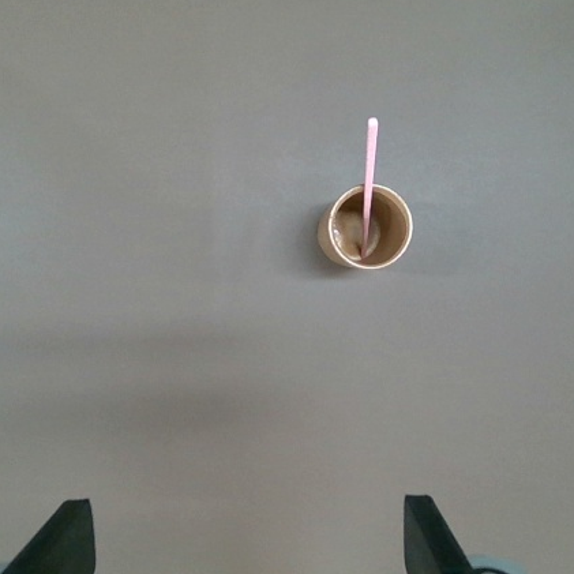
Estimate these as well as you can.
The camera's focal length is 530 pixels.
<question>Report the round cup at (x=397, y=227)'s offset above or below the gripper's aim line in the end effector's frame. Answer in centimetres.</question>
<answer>The TCP, moving up or down in the gripper's own frame to center on the round cup at (x=397, y=227), needs to go 10.5 centimetres up.</answer>
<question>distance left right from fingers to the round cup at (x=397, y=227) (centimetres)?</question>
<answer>13.3 centimetres right to line up with the round cup at (x=397, y=227).</answer>
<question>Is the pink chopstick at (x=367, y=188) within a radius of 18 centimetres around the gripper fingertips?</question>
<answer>Nope</answer>
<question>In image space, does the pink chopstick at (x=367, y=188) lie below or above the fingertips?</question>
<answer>In the picture, the pink chopstick at (x=367, y=188) is above the fingertips.</answer>
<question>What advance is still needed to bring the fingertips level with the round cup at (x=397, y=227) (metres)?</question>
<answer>About 0.403 metres along the axis.</answer>
